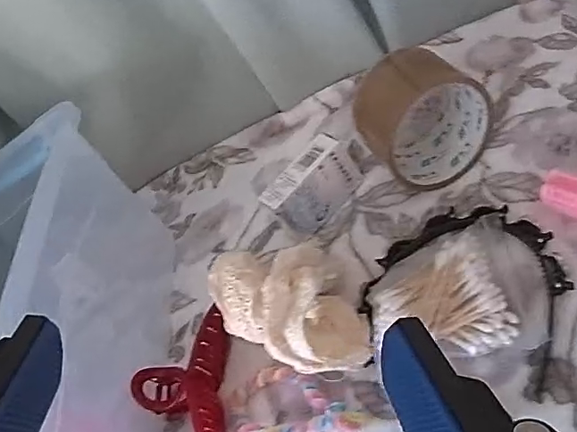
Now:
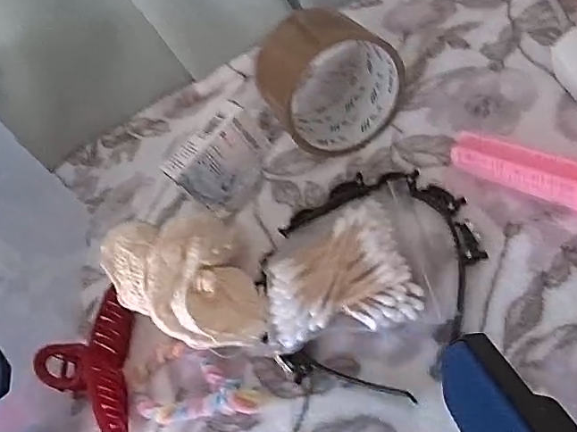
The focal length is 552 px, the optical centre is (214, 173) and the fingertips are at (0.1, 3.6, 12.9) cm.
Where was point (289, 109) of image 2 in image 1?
[390, 146]
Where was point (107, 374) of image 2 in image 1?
[206, 397]
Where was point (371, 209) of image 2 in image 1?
[468, 242]
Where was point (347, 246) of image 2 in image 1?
[448, 277]
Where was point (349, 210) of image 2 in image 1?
[448, 243]
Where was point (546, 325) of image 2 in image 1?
out of view
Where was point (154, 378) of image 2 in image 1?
[252, 401]
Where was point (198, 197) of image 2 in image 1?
[294, 227]
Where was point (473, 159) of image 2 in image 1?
[561, 197]
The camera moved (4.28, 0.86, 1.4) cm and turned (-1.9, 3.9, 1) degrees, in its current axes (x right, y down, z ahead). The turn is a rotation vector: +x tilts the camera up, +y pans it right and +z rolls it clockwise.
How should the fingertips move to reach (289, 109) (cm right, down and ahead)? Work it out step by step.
Match in image 1: (390, 146)
Lens distortion: too large to triangulate
Depth by eye ≈ 32.6 cm
Right of the camera = (x - centre x) × depth / focal length = (289 - 214) × 32.6 / 552 = 4.4 cm
Down from the camera = (y - centre y) × depth / focal length = (109 - 173) × 32.6 / 552 = -3.8 cm
From the fingertips = (right, down, depth) - fingertips = (4.4, -3.8, 32.6) - (0.1, 3.6, 12.9) = (4.3, -7.4, 19.7) cm
Between the fingers? no
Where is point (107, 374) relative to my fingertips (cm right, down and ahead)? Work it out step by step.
Match in image 1: (206, 397)
Lens distortion: too large to triangulate
Depth by eye ≈ 33.7 cm
Right of the camera ≈ -6.9 cm
Down from the camera ≈ 13.1 cm
From the fingertips = (right, down, depth) - fingertips = (-6.9, 13.1, 33.7) - (0.1, 3.6, 12.9) = (-7.0, 9.5, 20.8) cm
Between the fingers? no
